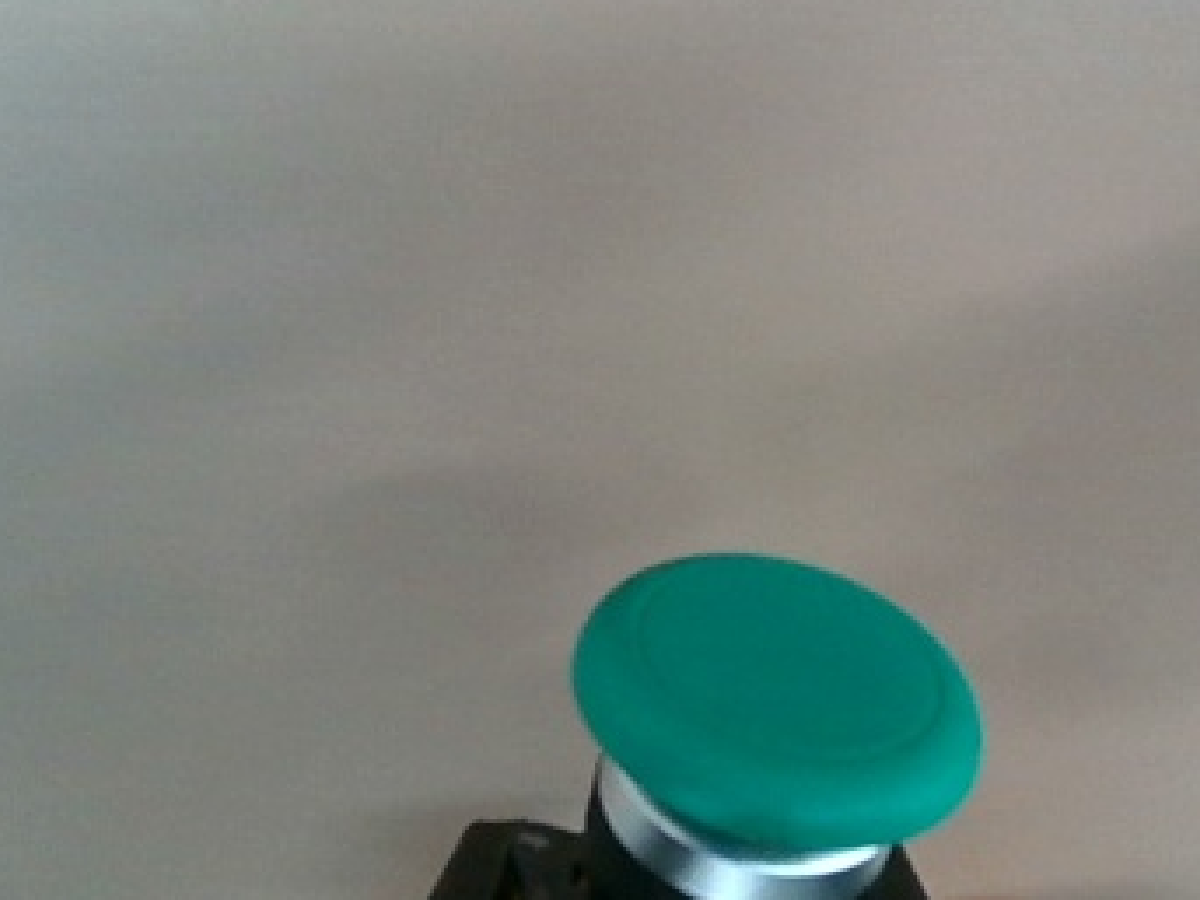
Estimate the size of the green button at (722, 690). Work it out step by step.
Physical size ≈ 3.9 cm
Endpoints: (575, 654), (979, 755)
Apparent size = √((979 - 575)² + (755 - 654)²) = 416 px
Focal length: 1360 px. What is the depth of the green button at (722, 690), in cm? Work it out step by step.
Distance from the camera = focal length × physical size / apparent size = 1360 × 3.9 / 416 = 12.8 cm
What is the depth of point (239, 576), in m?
0.224
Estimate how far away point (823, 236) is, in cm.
20.7
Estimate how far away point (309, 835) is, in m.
0.244
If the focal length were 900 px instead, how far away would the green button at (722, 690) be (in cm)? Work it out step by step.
Distance from the camera = focal length × physical size / apparent size = 900 × 3.9 / 416 = 8.4 cm
